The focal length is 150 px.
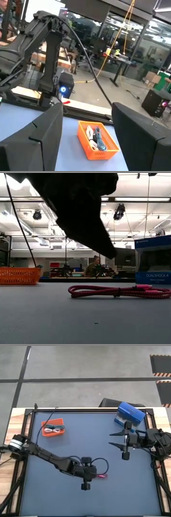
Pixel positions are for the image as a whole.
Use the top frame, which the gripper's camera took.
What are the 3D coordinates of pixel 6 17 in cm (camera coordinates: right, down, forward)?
(-93.8, -80.4, 174.0)

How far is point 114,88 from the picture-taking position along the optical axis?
14.144 ft

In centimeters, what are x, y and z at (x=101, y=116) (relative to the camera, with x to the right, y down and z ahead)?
(8.0, 15.9, 79.6)

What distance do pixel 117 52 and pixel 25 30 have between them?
4.15 meters

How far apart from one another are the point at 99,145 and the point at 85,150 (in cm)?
5.3

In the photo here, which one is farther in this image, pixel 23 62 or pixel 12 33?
pixel 12 33

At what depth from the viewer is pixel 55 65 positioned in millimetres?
561

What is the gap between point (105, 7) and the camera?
4.31 meters

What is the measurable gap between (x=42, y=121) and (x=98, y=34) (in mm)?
4724

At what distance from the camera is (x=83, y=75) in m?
4.54

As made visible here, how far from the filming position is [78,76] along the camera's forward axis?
421.7 cm

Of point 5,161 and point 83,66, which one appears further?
point 83,66

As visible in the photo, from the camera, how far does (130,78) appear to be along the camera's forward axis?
5.42 meters

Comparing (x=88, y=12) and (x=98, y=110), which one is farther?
(x=88, y=12)

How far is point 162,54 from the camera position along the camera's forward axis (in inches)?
200.12

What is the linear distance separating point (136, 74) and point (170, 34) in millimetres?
1579

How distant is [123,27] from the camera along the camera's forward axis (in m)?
4.57

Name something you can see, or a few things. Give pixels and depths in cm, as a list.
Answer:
- orange tray (97, 137): 57.2 cm
